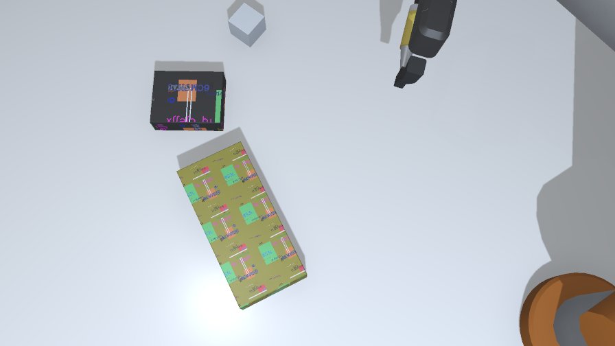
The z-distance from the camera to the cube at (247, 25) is 0.73 m.
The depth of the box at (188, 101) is 0.71 m.
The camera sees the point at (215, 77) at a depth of 0.72 m.
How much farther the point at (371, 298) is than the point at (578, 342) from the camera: 0.09 m.
